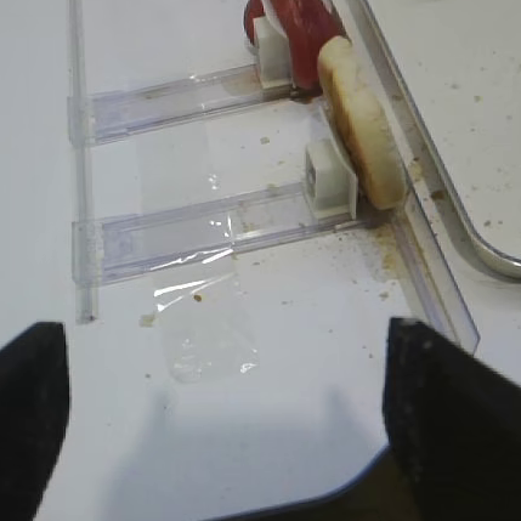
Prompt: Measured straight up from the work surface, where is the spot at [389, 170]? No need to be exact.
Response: 6 cm

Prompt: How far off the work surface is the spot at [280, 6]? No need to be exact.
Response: 6 cm

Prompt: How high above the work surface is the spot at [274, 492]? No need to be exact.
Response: 0 cm

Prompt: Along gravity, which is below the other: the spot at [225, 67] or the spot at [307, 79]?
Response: the spot at [225, 67]

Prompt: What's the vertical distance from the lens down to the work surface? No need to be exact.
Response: 27 cm

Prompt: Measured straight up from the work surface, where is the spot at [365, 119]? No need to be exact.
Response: 8 cm

